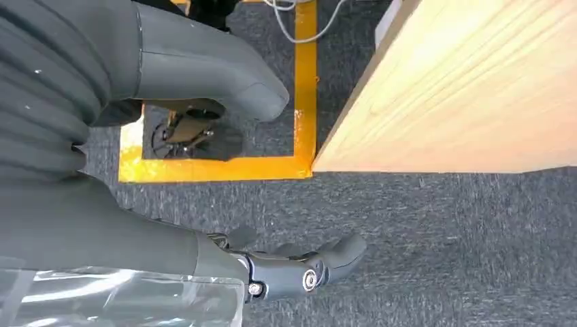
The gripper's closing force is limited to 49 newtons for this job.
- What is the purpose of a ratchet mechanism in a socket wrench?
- It allows the handle to swing back freely in one direction while turning the fastener in the other.
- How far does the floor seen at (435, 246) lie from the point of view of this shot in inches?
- 31.3 inches
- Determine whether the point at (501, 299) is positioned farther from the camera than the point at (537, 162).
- yes
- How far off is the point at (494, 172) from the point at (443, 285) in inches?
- 13.6 inches
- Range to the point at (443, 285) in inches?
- 30.7 inches
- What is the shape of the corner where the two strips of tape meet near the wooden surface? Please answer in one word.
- Right-angled
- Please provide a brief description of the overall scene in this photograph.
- A grey robotic hand with dark mechanical finger joints extends from the left side of the view above a dark grey carpeted floor. Yellow-orange tape marks out an angular outline on the carpet, and a pale cable lies near the top. A light-coloured wooden panel or surface with visible grain occupies the upper right.
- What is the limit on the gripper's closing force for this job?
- The gripper's closing force is limited to 49 newtons.
